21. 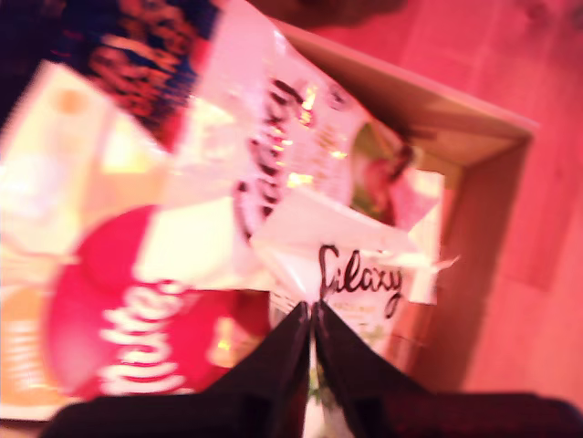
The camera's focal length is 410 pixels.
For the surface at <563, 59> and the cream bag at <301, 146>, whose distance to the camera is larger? the surface at <563, 59>
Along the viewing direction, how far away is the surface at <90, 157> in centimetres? 15.7 cm
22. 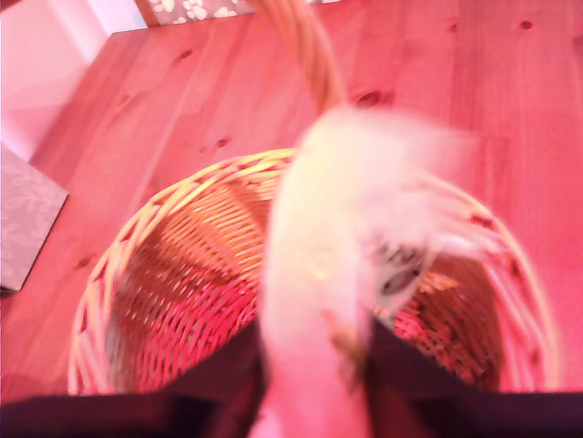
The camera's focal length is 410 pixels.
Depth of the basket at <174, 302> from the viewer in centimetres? 26.0 cm
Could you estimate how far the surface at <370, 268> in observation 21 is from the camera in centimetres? 16.8 cm
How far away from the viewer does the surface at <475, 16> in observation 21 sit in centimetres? 27.3 cm
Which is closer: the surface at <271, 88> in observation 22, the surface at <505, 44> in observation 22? the surface at <505, 44> in observation 22
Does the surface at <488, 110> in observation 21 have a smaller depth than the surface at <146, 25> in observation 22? yes
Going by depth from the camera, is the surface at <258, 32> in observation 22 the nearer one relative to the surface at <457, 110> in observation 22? no
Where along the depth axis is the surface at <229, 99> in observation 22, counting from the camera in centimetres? 43.8 cm
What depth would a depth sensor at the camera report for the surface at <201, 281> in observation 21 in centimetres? 16.9 cm
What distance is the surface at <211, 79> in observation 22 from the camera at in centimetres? 46.6 cm
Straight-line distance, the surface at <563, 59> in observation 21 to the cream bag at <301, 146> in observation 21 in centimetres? 21.2 cm
